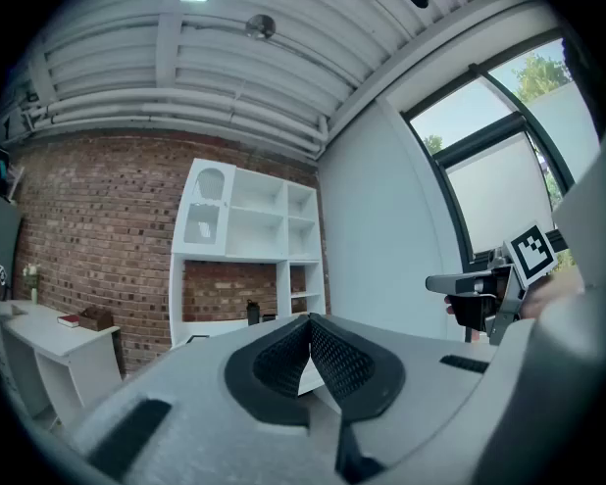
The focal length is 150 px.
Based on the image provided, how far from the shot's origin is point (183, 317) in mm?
797

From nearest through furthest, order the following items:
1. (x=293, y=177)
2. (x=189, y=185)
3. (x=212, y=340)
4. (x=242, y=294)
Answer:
(x=212, y=340)
(x=189, y=185)
(x=242, y=294)
(x=293, y=177)

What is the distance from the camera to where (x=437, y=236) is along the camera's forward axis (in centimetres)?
69.2

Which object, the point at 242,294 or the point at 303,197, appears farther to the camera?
the point at 303,197

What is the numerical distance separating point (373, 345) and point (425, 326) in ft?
3.443

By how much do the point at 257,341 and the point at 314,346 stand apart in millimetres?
48

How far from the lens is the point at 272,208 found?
124.8 cm

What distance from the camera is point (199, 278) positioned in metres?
0.918

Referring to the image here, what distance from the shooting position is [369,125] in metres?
1.116

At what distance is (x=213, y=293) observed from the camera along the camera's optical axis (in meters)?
0.945

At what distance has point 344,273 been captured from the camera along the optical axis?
1.314m

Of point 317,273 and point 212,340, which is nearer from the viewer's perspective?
point 212,340

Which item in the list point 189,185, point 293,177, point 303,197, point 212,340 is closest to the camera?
point 212,340

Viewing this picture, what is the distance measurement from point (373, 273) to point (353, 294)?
270 mm

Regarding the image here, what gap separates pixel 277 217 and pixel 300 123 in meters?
0.960

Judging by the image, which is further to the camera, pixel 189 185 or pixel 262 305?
pixel 262 305

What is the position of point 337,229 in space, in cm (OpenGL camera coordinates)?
(34.4, 12.6, -143.8)

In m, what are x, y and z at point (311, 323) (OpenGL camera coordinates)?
(0.006, -0.059, -0.099)

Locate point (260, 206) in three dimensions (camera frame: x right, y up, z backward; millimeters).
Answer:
(-357, 305, -1197)

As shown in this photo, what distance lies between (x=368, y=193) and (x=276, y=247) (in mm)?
878

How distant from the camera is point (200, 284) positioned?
913 mm

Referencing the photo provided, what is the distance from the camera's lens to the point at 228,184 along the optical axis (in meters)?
0.867

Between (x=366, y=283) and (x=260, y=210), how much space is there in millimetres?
970
